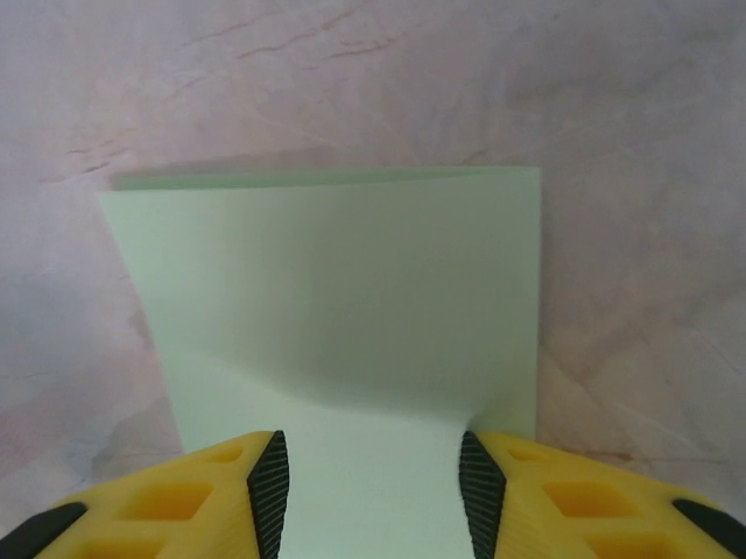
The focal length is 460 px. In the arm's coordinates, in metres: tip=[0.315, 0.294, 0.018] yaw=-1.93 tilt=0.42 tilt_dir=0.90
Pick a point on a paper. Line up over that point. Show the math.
Paper: at (351, 311)
Where the gripper would land: (387, 433)
Offset right in the image ~ -0.007 m
Offset up in the image ~ 0.027 m
Image right, in the arm's axes = (cos(yaw), sin(yaw)) = (cos(-1.93), sin(-1.93)) = (-0.352, -0.936)
Image up, in the arm's axes = (-sin(yaw), cos(yaw)) = (0.936, -0.352)
Move = offset right * image right + offset up * image up = -0.007 * (-0.352, -0.936) + 0.027 * (0.936, -0.352) = (0.028, -0.003) m
Target = tip + move = (0.315, 0.294) + (0.028, -0.003) = (0.343, 0.291) m
Distance to move = sqrt(0.028**2 + (-0.003)**2) = 0.028 m
Lined up before the move (within 0.02 m)? 0.028 >= 0.02, so no
